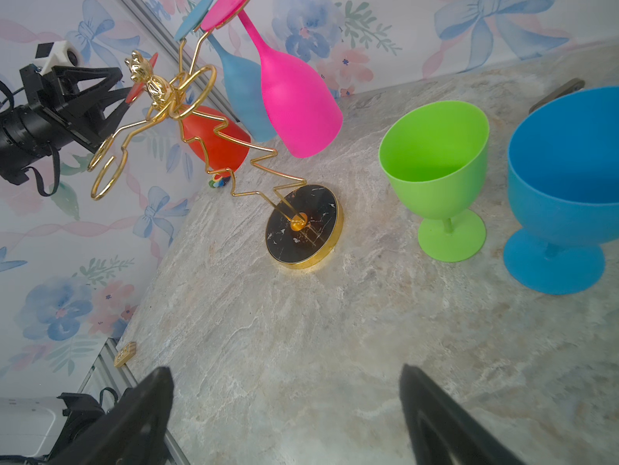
Measured from the camera, point x=520, y=119 is 14.9in away.
Relative to the camera, point x=516, y=400 sits at a depth of 10.4in.
The actual distance between point x=106, y=43 and point x=472, y=88 is close to 30.9in.
